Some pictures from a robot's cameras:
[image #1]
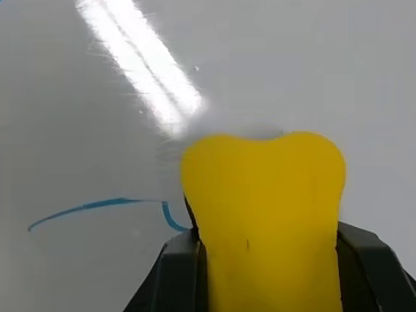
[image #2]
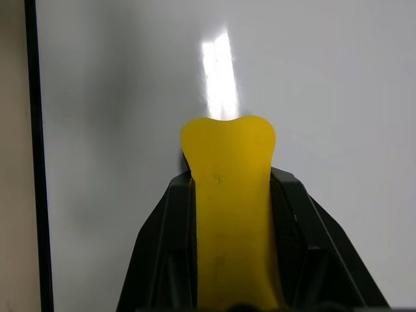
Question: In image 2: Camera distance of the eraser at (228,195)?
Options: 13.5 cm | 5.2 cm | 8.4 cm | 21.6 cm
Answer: 8.4 cm

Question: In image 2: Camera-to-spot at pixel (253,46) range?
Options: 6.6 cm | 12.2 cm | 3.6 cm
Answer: 12.2 cm

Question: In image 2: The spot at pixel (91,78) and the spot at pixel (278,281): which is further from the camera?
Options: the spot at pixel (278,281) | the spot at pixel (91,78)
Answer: the spot at pixel (91,78)

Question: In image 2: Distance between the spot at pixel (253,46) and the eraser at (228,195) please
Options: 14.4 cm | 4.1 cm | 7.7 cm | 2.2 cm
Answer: 7.7 cm

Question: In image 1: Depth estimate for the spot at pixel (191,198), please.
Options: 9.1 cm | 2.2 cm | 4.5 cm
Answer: 9.1 cm

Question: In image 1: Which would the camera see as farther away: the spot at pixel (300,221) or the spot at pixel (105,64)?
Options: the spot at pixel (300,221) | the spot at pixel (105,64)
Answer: the spot at pixel (105,64)

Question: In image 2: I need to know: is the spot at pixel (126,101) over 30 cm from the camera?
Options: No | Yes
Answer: No

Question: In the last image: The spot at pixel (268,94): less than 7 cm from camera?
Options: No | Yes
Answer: No

